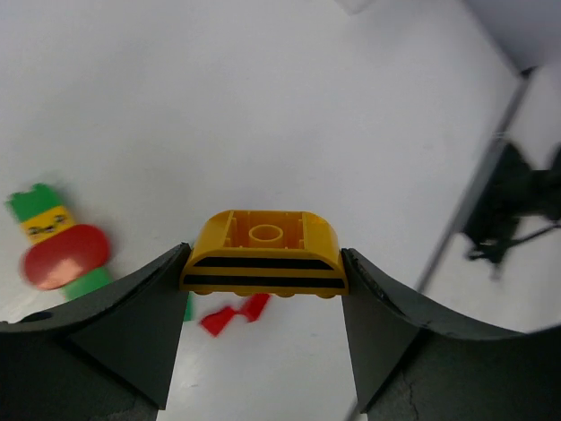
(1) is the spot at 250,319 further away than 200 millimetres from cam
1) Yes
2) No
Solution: 1)
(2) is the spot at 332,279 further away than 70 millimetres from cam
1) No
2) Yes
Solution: 2)
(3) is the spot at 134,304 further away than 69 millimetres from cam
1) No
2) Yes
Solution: 2)
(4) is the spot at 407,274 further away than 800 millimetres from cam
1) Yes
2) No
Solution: 2)
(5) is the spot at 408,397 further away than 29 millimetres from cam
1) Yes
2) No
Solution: 1)
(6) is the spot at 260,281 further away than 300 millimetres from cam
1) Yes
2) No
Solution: 2)
